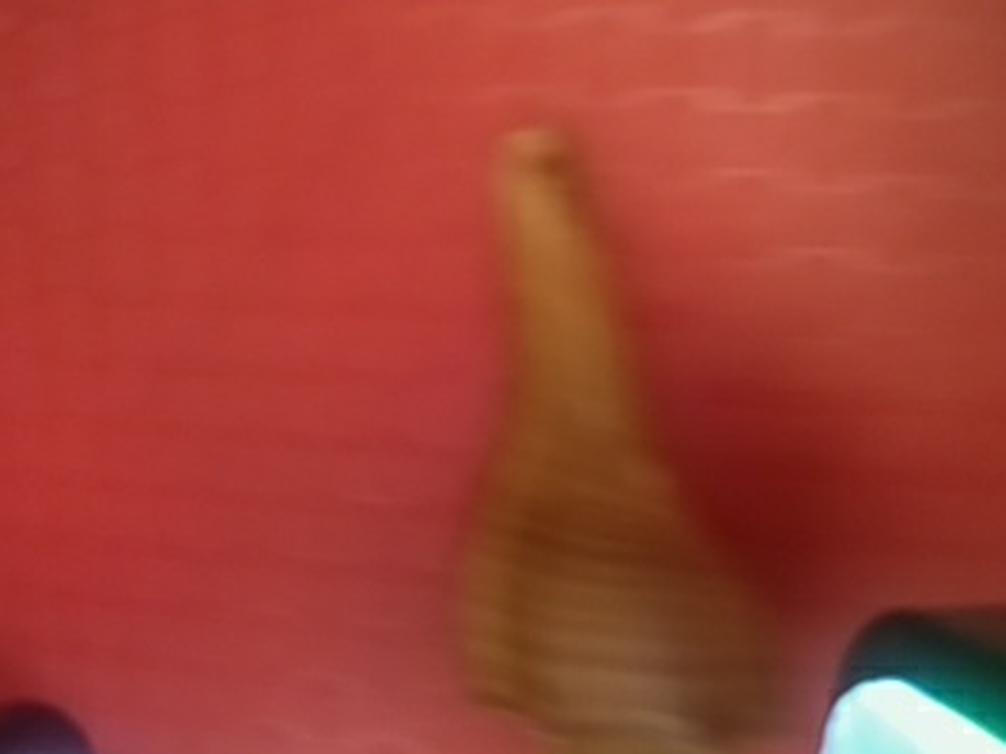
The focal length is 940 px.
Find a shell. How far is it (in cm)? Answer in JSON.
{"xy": [588, 588], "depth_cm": 8.8}
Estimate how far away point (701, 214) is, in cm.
10.4
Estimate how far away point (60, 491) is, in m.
0.122
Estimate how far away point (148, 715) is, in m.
0.127
